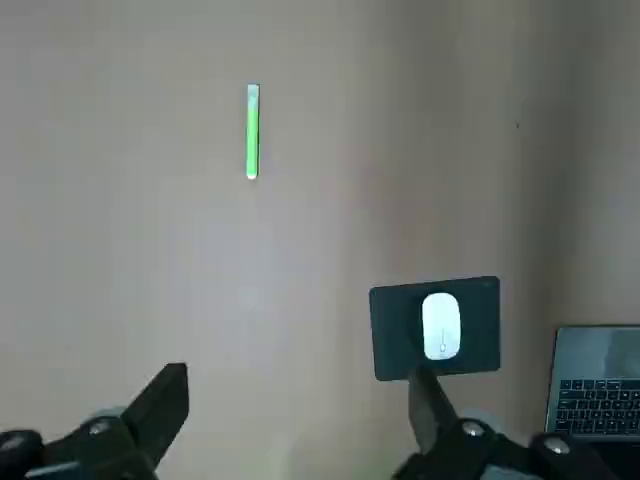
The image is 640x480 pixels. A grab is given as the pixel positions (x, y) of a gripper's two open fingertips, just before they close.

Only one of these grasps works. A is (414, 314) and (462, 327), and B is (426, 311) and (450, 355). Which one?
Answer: A

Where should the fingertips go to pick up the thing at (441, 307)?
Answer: [[413, 325], [463, 322]]

